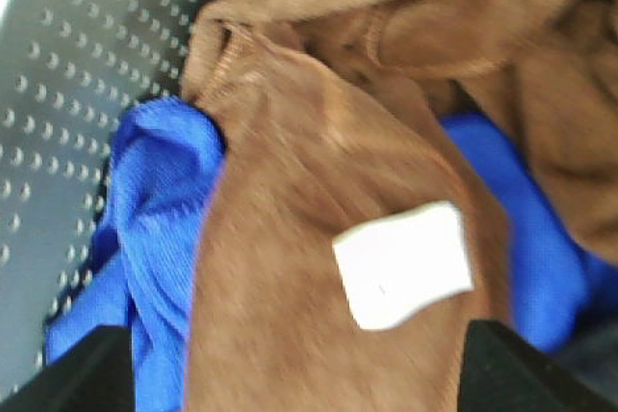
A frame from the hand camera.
Fingertips: closer than 100 millimeters to the blue cloth at pixel <169, 148>?
[a] Yes
[b] No
b
Hey, is the hand aimed at the small white tag to within about 20 millimeters?
[a] No
[b] Yes
a
Approach-axis distance from fingertips to the small white tag, please.
[a] 93 millimeters
[b] 30 millimeters
[c] 53 millimeters
c
